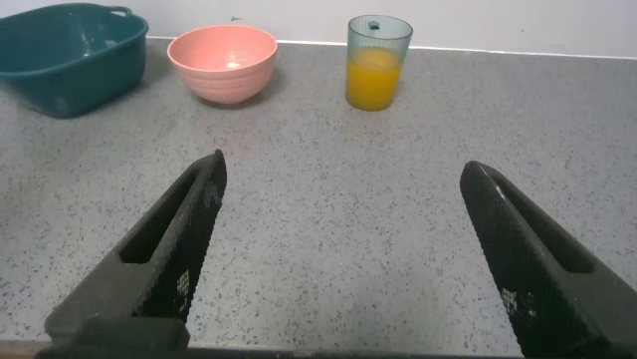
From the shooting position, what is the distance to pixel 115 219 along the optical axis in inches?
12.73

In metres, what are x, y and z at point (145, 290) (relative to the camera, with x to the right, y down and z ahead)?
(-0.036, 0.023, 0.069)

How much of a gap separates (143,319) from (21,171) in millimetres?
435

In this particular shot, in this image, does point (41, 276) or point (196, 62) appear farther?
point (196, 62)

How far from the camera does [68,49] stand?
1.741ft

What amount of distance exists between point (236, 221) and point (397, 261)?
0.529 ft

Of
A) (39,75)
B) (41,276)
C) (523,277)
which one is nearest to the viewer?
(523,277)

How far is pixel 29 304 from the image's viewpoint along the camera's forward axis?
0.260m

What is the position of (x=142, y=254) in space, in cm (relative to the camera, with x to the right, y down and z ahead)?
(-4.3, 1.8, 8.1)

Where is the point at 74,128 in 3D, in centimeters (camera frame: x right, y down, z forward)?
(-32.4, -7.3, 42.7)

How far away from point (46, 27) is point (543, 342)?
706 millimetres

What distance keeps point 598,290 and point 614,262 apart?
1.060 ft

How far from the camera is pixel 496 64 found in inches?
23.47

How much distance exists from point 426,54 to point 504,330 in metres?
0.516

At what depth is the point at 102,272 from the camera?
2.83 inches

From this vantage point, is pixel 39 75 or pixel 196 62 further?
pixel 196 62

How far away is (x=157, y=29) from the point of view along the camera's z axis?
629 millimetres

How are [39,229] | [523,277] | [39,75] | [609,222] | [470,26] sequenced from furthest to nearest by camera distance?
[470,26] → [39,75] → [609,222] → [39,229] → [523,277]

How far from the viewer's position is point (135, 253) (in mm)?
79

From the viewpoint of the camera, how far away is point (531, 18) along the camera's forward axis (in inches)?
23.29

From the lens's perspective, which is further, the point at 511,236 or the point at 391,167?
the point at 391,167

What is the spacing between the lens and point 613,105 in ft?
1.659

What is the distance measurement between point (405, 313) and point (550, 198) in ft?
0.756
